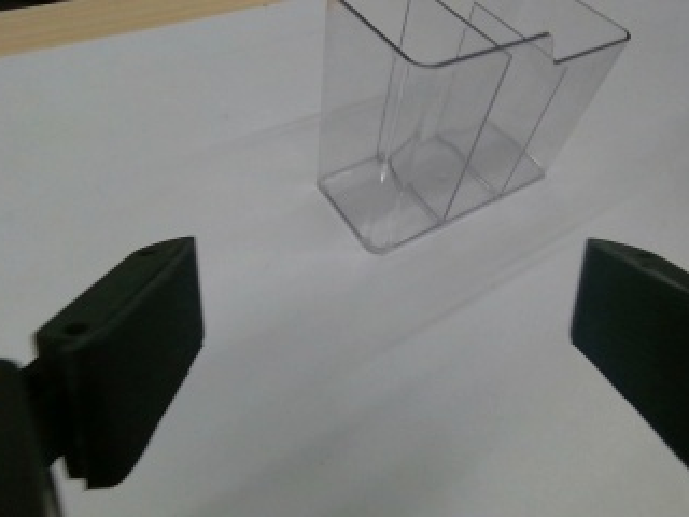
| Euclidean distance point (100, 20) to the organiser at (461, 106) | 32 centimeters |
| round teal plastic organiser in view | no |
